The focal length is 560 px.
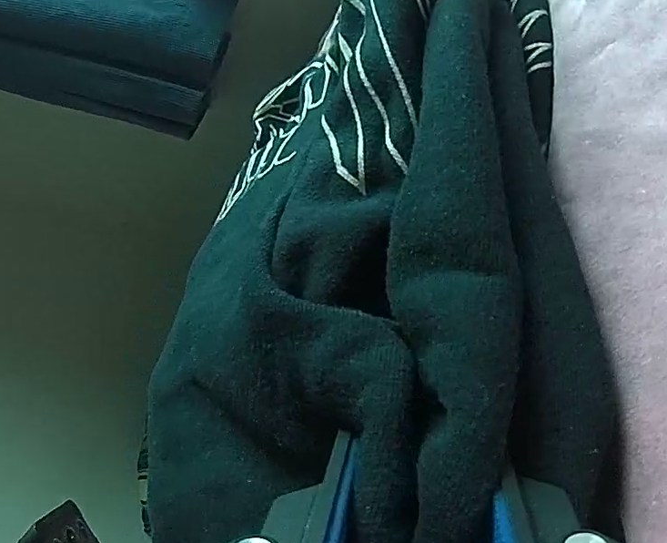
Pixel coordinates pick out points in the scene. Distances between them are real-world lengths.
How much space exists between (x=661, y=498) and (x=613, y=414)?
0.024m

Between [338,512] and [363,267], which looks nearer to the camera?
[338,512]

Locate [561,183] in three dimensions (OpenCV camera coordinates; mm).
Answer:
(67, -27, 156)

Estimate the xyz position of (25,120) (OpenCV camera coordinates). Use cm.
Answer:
(-75.1, -36.3, 116.7)

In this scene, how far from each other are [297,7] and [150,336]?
0.942 meters

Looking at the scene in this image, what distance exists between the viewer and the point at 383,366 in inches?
4.54

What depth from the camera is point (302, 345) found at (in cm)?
12.9

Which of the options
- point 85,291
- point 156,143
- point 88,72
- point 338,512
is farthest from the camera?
point 85,291

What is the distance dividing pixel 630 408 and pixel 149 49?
2.861ft

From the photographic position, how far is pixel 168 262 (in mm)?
1532

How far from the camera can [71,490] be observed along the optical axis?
1.200 meters

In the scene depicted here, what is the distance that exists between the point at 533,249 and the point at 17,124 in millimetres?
1384

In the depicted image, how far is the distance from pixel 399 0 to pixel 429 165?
0.081m

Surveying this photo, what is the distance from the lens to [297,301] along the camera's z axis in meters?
0.134

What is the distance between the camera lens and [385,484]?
103 mm

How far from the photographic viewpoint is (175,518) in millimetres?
141

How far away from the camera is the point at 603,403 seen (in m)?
0.109

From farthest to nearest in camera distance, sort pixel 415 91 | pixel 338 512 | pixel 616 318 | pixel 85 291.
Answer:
pixel 85 291
pixel 415 91
pixel 616 318
pixel 338 512

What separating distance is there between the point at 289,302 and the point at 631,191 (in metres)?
0.089

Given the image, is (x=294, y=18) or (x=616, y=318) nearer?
(x=616, y=318)

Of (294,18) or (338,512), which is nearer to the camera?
(338,512)

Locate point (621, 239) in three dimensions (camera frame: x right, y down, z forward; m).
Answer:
(0.071, -0.009, 0.125)

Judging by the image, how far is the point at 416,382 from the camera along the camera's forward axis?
11.3cm
